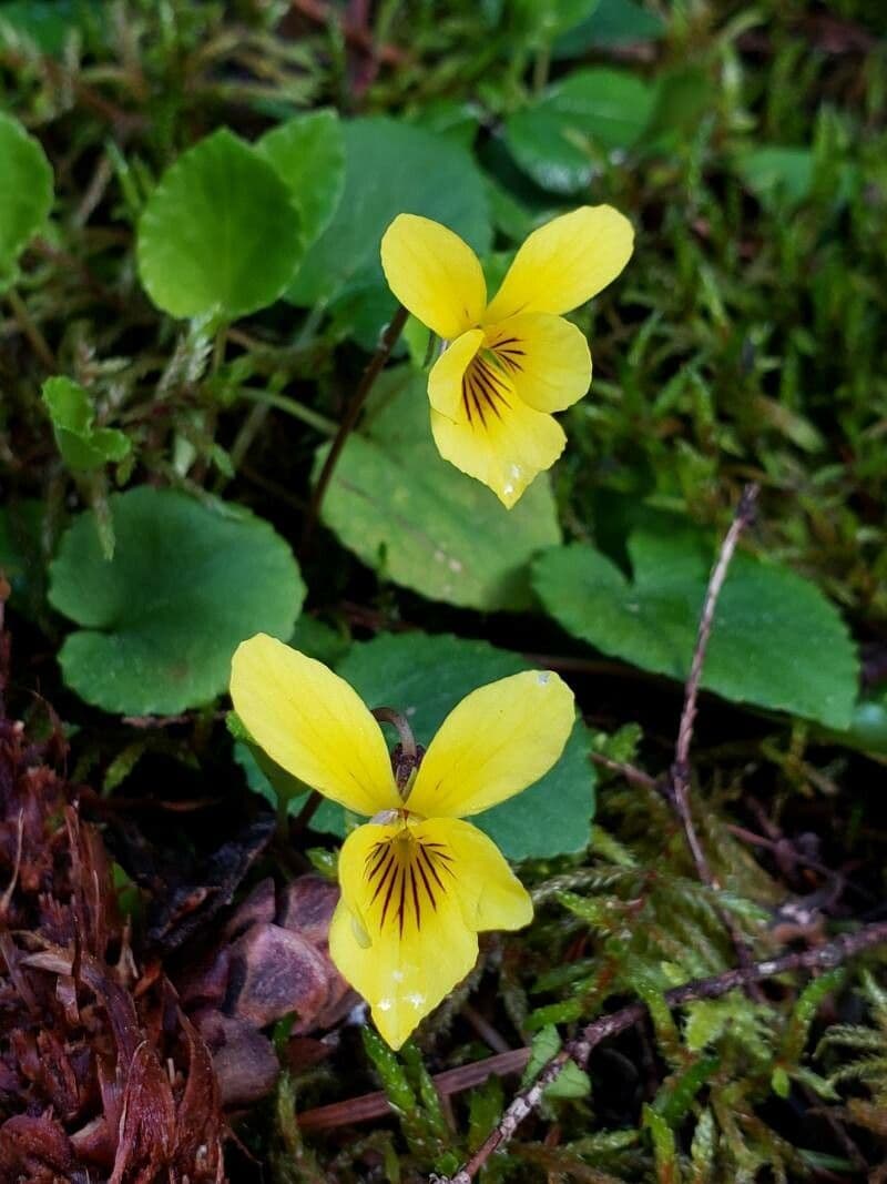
distance the flower stem located at (352, 417) and the flower petal located at (399, 924)
Give it in centimetres. Number only. 3.7
What's the real length of the green leaf located at (740, 630), longest dimension? Give it in centimetres. Number only. 2.3
